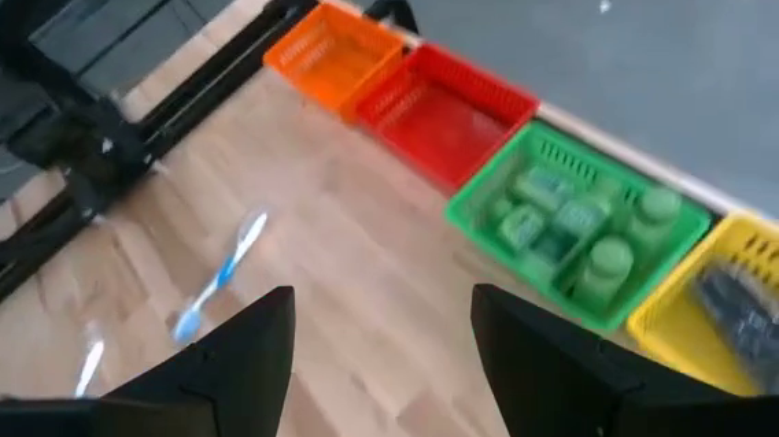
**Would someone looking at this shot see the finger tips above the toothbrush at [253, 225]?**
no

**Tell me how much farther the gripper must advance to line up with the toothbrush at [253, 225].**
38.1 centimetres

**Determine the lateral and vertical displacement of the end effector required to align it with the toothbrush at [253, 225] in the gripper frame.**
left: 12.1 centimetres, then down: 12.4 centimetres

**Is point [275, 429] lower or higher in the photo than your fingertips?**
lower

